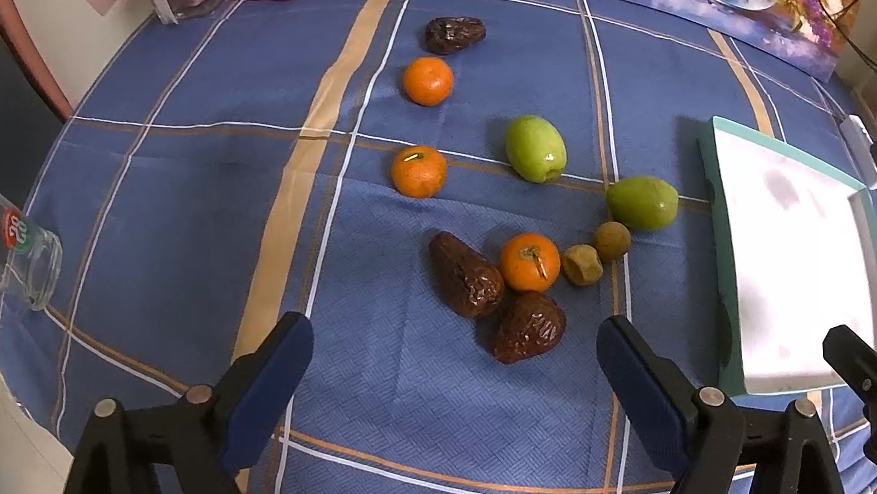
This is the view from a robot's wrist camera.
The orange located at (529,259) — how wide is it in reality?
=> Roughly 35 millimetres.
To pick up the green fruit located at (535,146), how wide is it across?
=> Roughly 38 millimetres.
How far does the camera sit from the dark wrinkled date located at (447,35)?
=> Roughly 299 millimetres.
